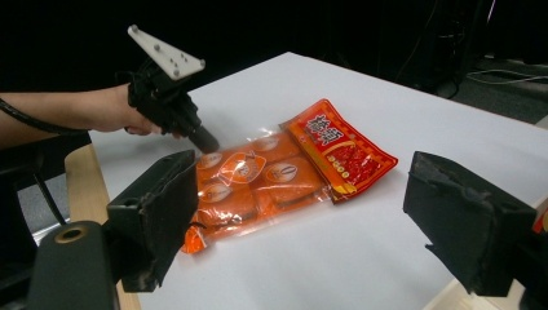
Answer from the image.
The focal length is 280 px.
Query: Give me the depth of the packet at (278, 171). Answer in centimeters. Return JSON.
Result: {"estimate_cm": 34.4}
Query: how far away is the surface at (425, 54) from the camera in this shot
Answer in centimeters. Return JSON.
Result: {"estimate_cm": 145.9}
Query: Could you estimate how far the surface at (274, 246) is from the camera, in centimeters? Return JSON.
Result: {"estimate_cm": 28.4}
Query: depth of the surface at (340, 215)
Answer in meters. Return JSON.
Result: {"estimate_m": 0.302}
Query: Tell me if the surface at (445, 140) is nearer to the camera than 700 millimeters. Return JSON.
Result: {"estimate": true}
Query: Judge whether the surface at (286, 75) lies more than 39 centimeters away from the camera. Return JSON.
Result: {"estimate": true}
